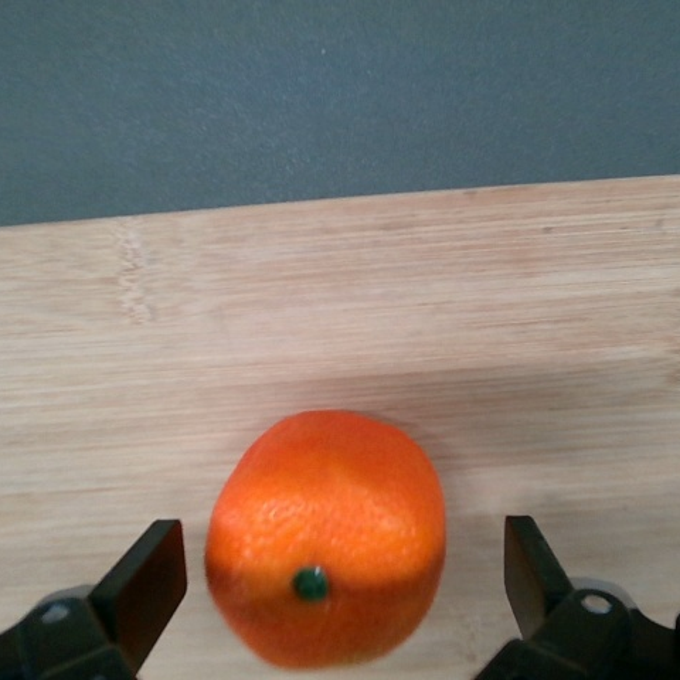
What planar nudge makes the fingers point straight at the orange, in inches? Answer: Left 0.1 inches, up 0.8 inches
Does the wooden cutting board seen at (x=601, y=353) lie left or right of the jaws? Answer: Right
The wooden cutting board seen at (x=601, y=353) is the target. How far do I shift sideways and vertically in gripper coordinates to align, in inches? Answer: Right 3.2 inches, up 2.3 inches
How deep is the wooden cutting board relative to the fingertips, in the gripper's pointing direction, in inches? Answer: Roughly 0.8 inches
